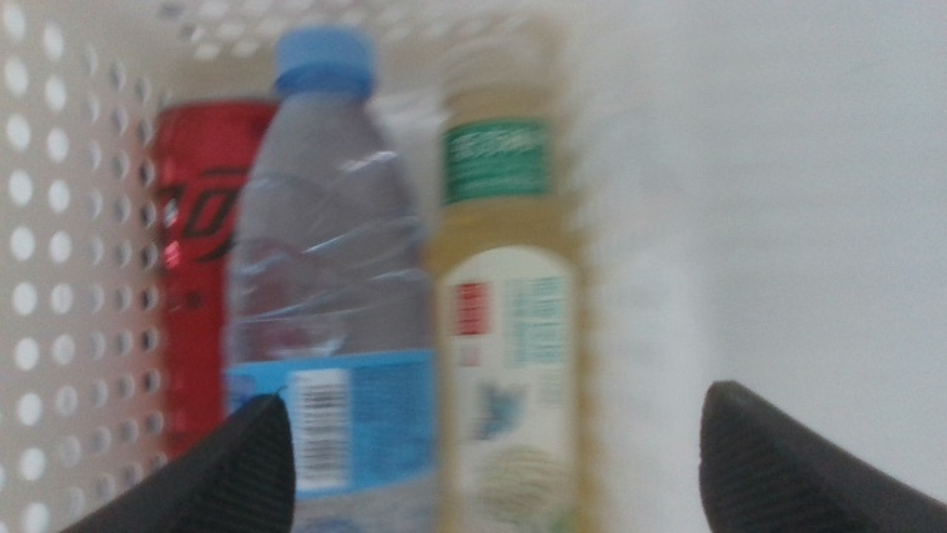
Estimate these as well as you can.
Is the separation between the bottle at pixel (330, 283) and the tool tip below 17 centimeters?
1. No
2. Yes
2
